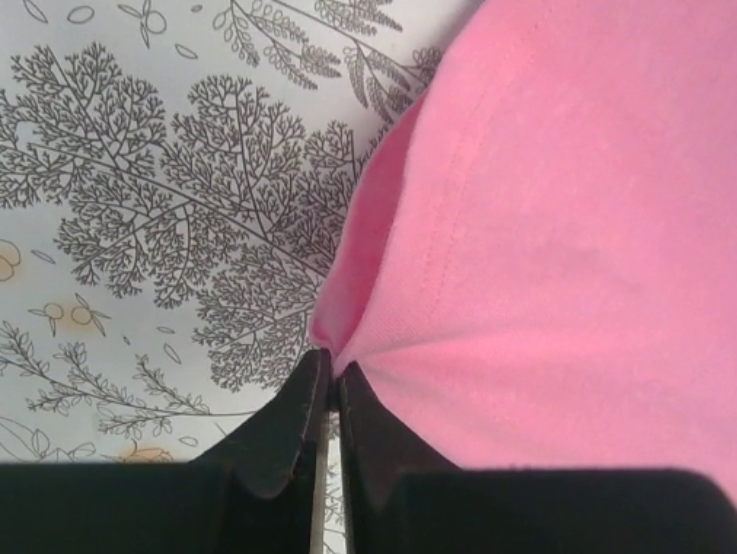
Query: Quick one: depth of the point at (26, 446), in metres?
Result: approximately 0.204 m
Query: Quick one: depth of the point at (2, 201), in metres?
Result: approximately 0.169 m
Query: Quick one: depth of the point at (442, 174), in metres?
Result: approximately 0.176 m
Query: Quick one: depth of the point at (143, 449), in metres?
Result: approximately 0.211 m
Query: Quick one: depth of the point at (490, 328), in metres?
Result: approximately 0.188 m
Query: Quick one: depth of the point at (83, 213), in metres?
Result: approximately 0.174 m
